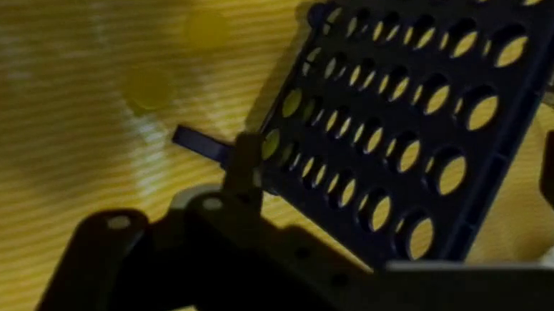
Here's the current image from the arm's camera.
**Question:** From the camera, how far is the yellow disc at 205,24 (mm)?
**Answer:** I'd say 406 mm.

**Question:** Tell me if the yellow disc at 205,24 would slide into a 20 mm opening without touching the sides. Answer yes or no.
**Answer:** no

